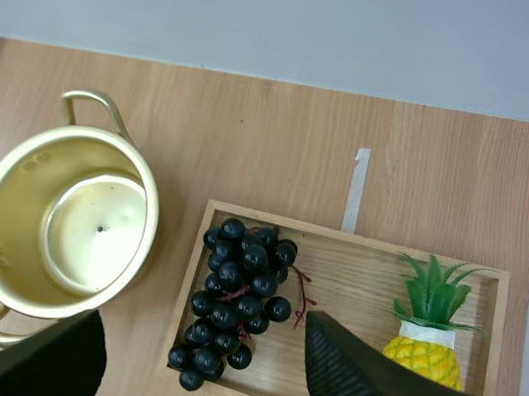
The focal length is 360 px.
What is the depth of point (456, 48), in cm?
28.2
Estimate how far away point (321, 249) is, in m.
0.329
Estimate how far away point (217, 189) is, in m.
0.366
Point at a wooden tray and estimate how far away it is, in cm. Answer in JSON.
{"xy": [353, 270], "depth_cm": 32.2}
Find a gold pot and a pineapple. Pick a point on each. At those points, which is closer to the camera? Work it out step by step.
Gold pot: pixel (65, 219), depth ≈ 37.3 cm
Pineapple: pixel (422, 346), depth ≈ 25.6 cm
Depths: 25.6 < 37.3
Closer to the camera: pineapple
